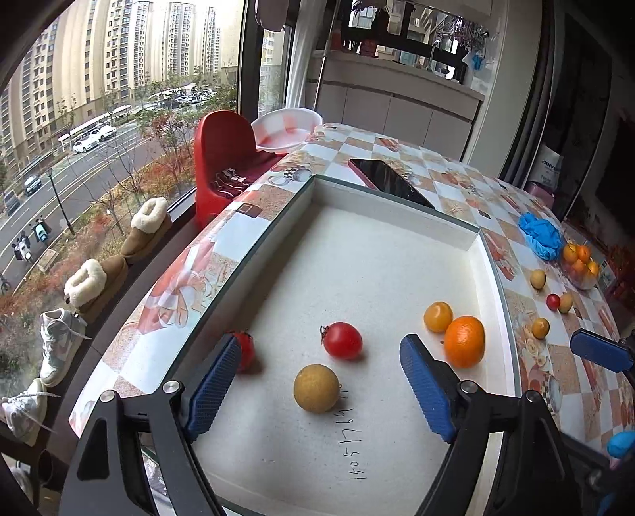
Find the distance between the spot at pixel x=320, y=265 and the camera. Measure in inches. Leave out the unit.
8.3
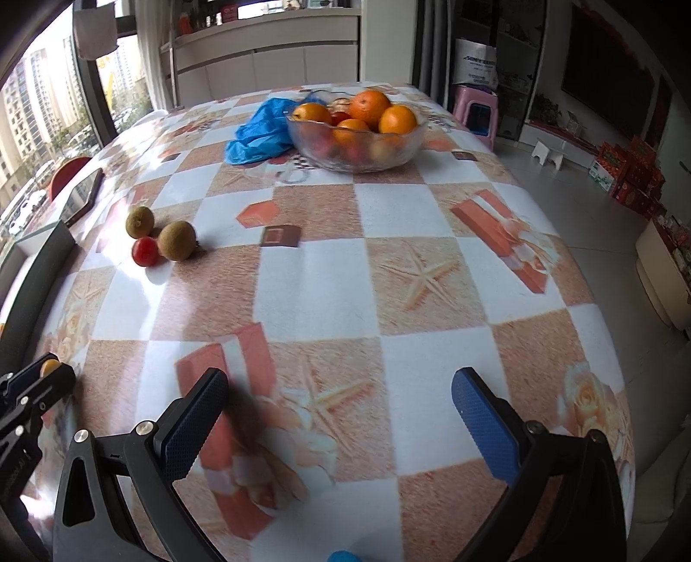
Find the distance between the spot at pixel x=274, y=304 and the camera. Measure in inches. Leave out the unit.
5.3
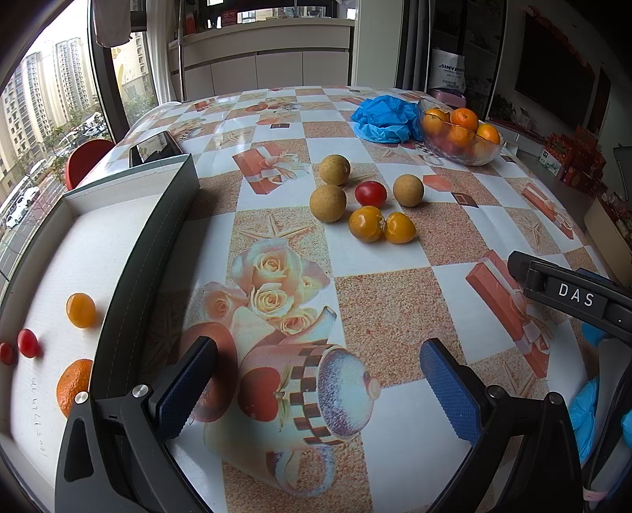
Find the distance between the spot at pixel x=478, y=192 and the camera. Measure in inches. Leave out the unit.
8.1
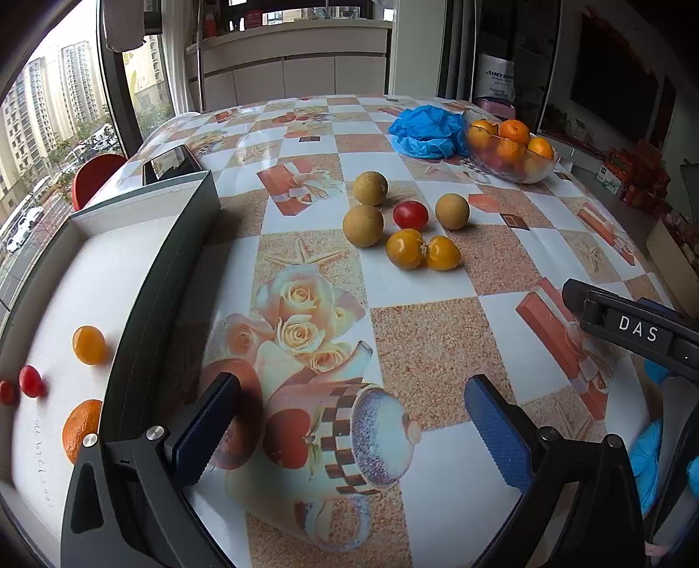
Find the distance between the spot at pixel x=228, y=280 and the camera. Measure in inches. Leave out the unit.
5.9
